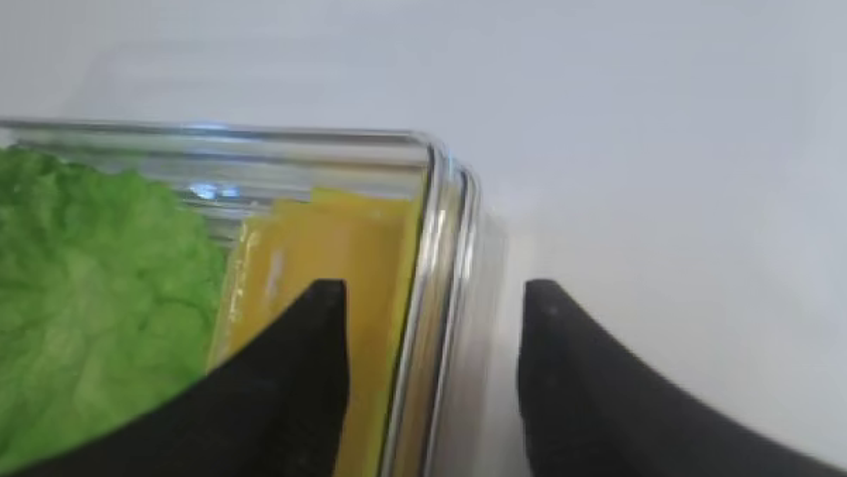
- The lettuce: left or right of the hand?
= left
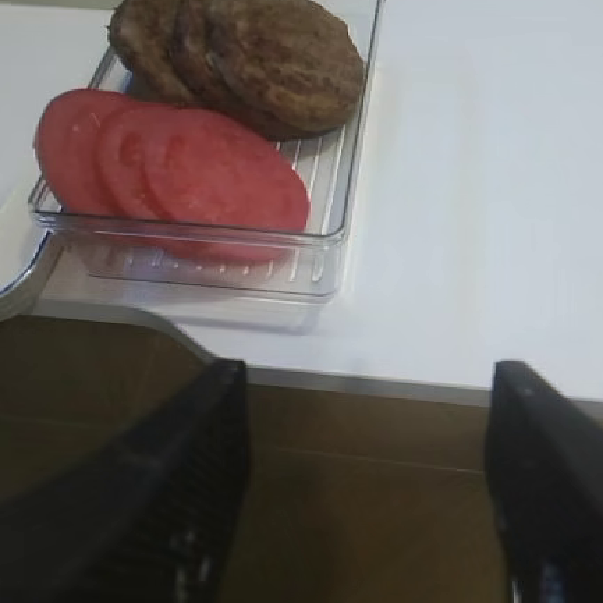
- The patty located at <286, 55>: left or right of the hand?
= left
